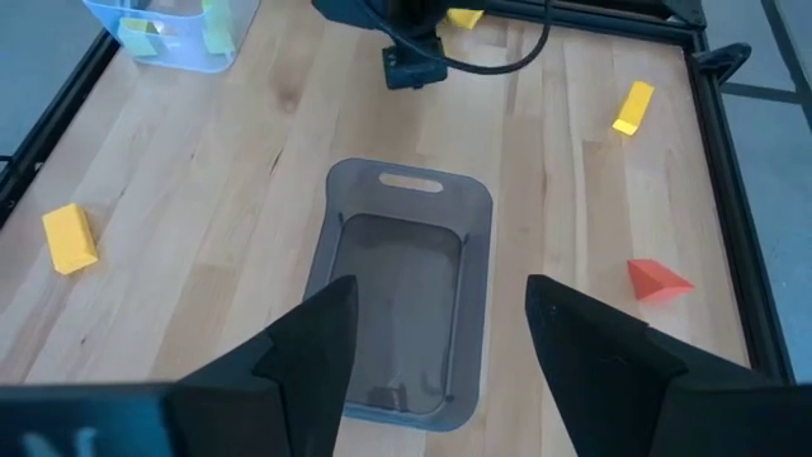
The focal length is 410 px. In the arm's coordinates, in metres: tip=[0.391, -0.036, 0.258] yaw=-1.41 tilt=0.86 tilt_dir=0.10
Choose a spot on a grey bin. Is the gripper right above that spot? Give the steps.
Grey bin: at (404, 239)
Spot straight below the gripper: (399, 402)
Error right in the image ≈ 0.003 m
Error up in the image ≈ 0.150 m
Image right, in the arm's axes = (cos(yaw), sin(yaw)) = (cos(-1.41), sin(-1.41)) = (0.160, -0.987)
Image up, in the arm's axes = (-sin(yaw), cos(yaw)) = (0.987, 0.160)
Move = error right × image right + error up × image up = 0.003 × (0.160, -0.987) + 0.150 × (0.987, 0.160) = (0.149, 0.021) m
Target = tip + move = (0.391, -0.036) + (0.149, 0.021) = (0.540, -0.015) m
Length of the move = √(0.149² + 0.021²) = 0.150 m
Lined up (within 0.02 m)? 0.150 ≥ 0.02, so no
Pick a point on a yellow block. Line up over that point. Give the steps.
Yellow block: at (69, 236)
Spot straight below the gripper: (399, 402)
Error right in the image ≈ -0.308 m
Error up in the image ≈ 0.136 m
Image right, in the arm's axes = (cos(yaw), sin(yaw)) = (cos(-1.41), sin(-1.41)) = (0.160, -0.987)
Image up, in the arm's axes = (-sin(yaw), cos(yaw)) = (0.987, 0.160)
Move = error right × image right + error up × image up = -0.308 × (0.160, -0.987) + 0.136 × (0.987, 0.160) = (0.085, 0.326) m
Target = tip + move = (0.391, -0.036) + (0.085, 0.326) = (0.476, 0.290) m
Length of the move = √(0.085² + 0.326²) = 0.337 m
Lined up to begin with (within 0.02 m)? 0.337 ≥ 0.02, so no
